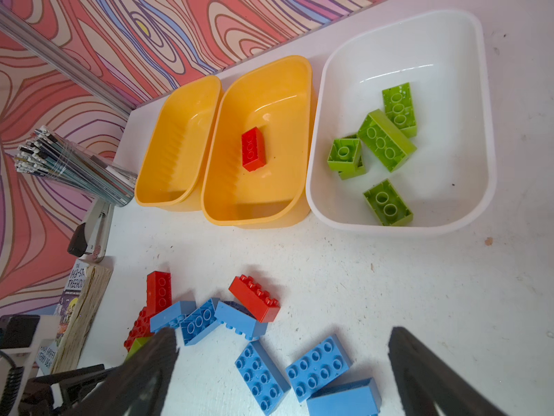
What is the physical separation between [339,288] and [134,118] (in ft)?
2.403

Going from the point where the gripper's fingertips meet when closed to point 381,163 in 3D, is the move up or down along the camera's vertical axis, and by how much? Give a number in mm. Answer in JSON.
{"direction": "up", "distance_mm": 103}

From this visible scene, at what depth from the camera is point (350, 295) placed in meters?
0.265

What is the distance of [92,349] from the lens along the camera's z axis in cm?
44.8

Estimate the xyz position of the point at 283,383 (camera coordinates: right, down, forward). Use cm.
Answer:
(0.8, 18.3, 26.1)

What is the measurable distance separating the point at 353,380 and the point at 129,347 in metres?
0.340

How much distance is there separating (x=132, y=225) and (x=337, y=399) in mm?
500

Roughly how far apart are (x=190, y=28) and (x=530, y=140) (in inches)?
23.96

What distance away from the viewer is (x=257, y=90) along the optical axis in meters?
0.402

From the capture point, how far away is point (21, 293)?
0.542m

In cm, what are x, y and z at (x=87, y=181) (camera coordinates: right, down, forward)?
(-39.1, -5.1, 48.7)

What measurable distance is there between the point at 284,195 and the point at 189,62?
1.526 feet

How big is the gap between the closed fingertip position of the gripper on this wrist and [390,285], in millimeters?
199

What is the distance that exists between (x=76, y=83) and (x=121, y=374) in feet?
2.814

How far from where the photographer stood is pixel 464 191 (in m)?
0.242

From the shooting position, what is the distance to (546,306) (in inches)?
7.52

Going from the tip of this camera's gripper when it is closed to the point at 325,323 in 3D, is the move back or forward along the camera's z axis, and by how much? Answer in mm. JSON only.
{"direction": "forward", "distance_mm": 173}

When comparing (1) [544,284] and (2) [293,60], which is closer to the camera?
(1) [544,284]

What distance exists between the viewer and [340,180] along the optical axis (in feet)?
1.017

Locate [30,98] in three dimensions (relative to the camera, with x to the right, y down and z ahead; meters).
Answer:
(-0.597, -0.250, 0.573)

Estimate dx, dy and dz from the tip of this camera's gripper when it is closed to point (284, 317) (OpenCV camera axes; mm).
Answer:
(9, 79, 198)

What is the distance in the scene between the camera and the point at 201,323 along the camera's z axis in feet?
1.060

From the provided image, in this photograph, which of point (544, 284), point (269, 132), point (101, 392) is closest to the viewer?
point (101, 392)

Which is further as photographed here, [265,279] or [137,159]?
[137,159]

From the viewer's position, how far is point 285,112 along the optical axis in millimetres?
401

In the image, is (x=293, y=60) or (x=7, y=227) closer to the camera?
(x=293, y=60)

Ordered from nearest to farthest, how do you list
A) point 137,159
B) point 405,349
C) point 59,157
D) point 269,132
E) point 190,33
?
point 405,349, point 269,132, point 59,157, point 190,33, point 137,159
